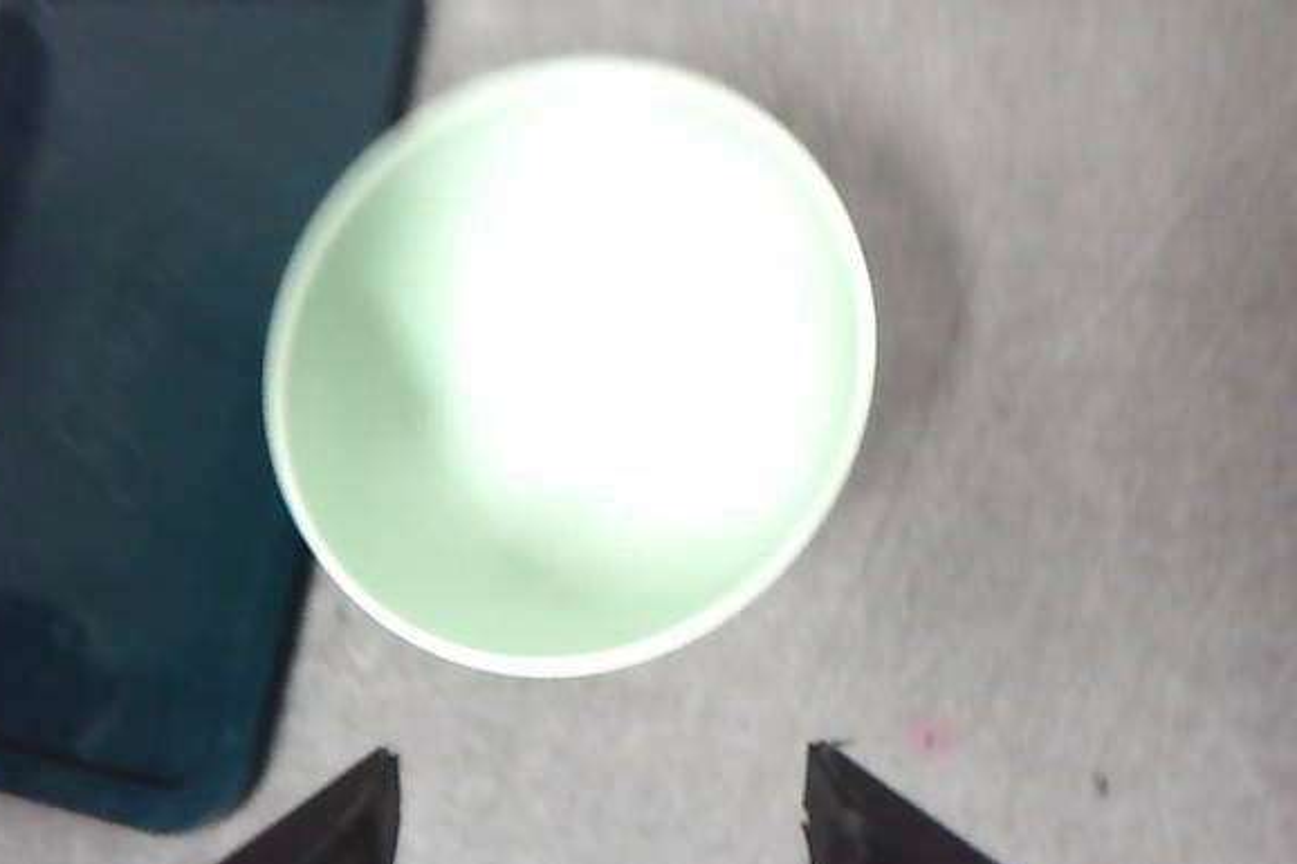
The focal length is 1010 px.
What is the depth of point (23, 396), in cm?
31.4
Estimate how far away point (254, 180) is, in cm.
30.4
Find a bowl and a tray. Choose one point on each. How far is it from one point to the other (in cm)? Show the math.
Bowl: at (566, 357), depth: about 27.9 cm
Tray: at (108, 382), depth: about 30.7 cm
Gap in the image plane: about 13.9 cm
Depth gap = 30.7 - 27.9 = 2.8 cm
Straight-line distance = sqrt(gap in the image plane^2 + depth gap^2) = sqrt(13.9^2 + 2.8^2) = 14.2 cm
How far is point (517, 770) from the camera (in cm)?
26.6
